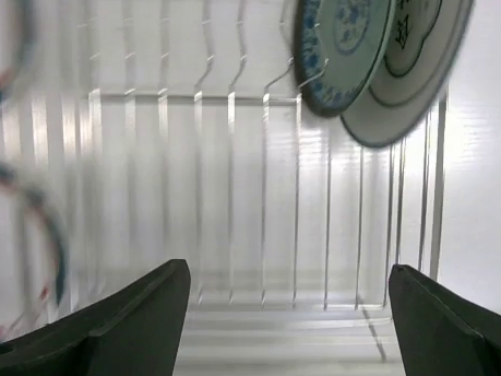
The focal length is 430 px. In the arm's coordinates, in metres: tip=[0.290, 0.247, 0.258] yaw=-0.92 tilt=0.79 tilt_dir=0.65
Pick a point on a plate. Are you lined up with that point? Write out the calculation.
Plate: pixel (349, 3)
Where the gripper would land if lowered vertically: (287, 216)
Error right in the picture ≈ 0.046 m
Error up in the picture ≈ 0.161 m
Picture right, in the arm's axes = (cos(yaw), sin(yaw)) = (cos(-0.92), sin(-0.92)) = (0.606, -0.796)
Picture up, in the arm's axes = (-sin(yaw), cos(yaw)) = (0.796, 0.606)
Move = error right * picture right + error up * picture up = 0.046 * (0.606, -0.796) + 0.161 * (0.796, 0.606) = (0.156, 0.061) m
New position = tip + move = (0.290, 0.247) + (0.156, 0.061) = (0.446, 0.308) m
Distance to move = sqrt(0.156^2 + 0.061^2) = 0.168 m
Lined up (within 0.02 m)? 0.168 >= 0.02, so no
